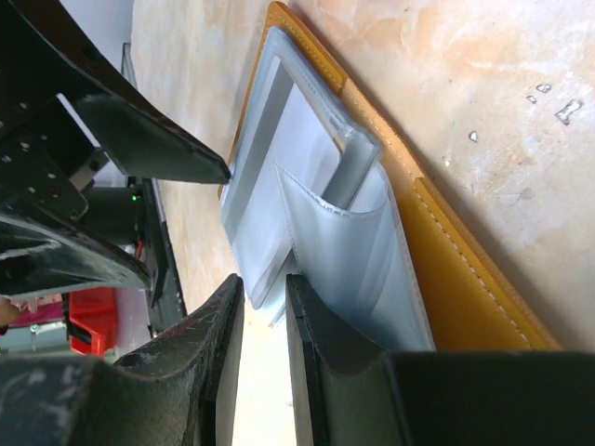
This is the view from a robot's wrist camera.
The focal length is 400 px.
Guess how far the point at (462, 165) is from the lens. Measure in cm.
9.2
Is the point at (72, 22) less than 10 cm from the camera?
No.
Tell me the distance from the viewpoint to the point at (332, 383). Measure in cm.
6.1
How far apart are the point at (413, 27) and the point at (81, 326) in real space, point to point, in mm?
749
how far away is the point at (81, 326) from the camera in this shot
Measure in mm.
684
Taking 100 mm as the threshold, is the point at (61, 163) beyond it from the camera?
Yes.
